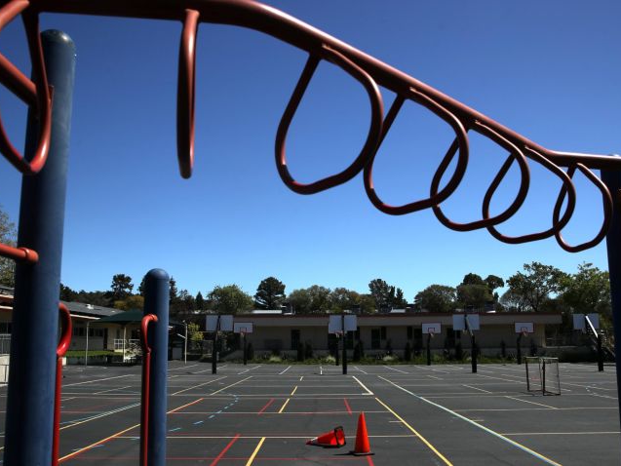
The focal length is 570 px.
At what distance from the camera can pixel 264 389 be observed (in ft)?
81.2

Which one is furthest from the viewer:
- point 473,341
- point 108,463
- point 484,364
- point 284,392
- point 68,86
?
point 484,364

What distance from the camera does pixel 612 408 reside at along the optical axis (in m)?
17.0

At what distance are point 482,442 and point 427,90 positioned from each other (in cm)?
1061

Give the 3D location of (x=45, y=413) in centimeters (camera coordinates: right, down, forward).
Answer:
(-110, 75, 236)

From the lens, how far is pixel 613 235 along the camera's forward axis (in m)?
4.29

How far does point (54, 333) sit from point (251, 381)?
2788 centimetres

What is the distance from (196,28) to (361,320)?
51.5 m

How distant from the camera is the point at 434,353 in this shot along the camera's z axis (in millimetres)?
51594

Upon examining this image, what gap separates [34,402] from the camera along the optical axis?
234cm

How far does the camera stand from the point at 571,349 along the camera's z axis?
165 feet

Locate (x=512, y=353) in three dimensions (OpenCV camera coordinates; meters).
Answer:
(18.17, 10.84, 50.55)

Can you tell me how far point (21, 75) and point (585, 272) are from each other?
72246 millimetres

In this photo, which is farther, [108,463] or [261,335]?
[261,335]

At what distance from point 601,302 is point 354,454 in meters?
66.2

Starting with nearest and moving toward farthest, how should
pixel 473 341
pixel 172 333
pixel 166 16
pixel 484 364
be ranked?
pixel 166 16
pixel 473 341
pixel 484 364
pixel 172 333

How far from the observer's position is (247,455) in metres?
10.5

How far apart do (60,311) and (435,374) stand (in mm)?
33248

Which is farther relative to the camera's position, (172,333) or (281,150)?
(172,333)

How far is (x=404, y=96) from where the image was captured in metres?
2.68

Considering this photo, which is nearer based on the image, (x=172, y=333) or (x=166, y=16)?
(x=166, y=16)

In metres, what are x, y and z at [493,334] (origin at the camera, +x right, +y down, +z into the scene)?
(17.12, 9.51, 52.48)

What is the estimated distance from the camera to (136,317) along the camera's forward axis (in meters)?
42.6
